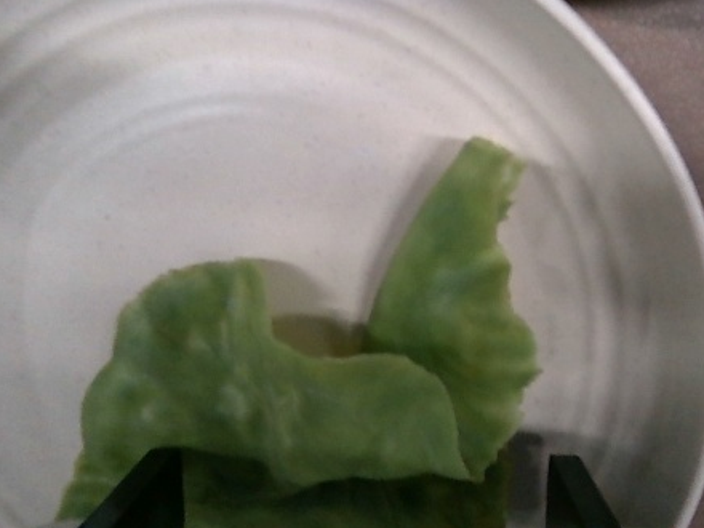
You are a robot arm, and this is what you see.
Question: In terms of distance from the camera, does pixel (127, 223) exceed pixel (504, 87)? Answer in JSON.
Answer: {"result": true}

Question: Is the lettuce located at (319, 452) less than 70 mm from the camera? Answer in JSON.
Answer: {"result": false}

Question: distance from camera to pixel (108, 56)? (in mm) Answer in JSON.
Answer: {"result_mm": 122}

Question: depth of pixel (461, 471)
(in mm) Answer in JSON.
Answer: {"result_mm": 119}

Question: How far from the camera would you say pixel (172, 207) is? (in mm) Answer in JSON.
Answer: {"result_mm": 132}

